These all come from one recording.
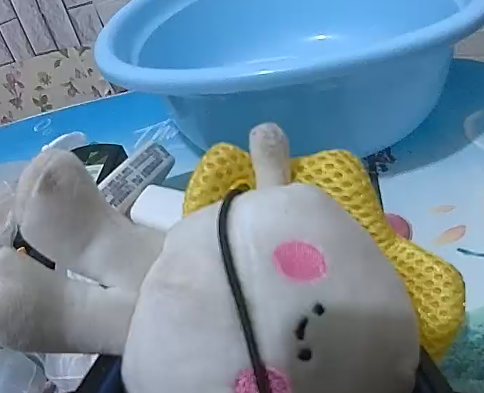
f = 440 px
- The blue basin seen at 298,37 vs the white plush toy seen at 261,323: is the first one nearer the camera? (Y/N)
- N
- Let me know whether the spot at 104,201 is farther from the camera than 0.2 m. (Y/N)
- N
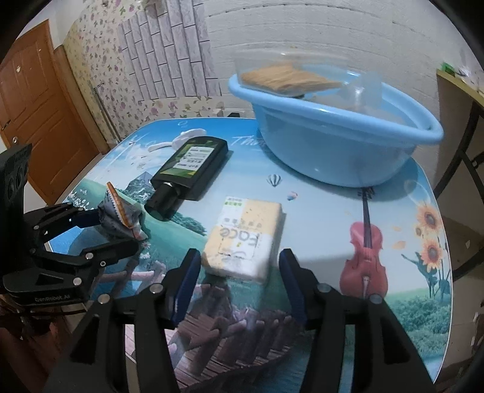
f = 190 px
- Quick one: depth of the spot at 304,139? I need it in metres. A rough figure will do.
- 0.14 m
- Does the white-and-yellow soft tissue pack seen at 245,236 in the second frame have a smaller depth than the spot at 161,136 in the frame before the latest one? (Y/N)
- Y
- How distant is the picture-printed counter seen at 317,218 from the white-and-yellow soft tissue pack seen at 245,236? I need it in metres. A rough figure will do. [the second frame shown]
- 0.07 m
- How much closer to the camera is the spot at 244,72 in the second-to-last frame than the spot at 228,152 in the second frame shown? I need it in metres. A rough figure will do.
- 0.06 m
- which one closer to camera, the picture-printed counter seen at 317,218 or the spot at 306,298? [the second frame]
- The spot at 306,298
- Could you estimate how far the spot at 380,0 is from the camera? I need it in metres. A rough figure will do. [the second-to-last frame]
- 0.32 m
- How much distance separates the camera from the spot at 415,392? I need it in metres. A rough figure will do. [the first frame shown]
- 0.09 m
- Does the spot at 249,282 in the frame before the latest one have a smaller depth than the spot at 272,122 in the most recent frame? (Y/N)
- Y
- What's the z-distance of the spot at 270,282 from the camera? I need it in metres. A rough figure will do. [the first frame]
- 0.09 m
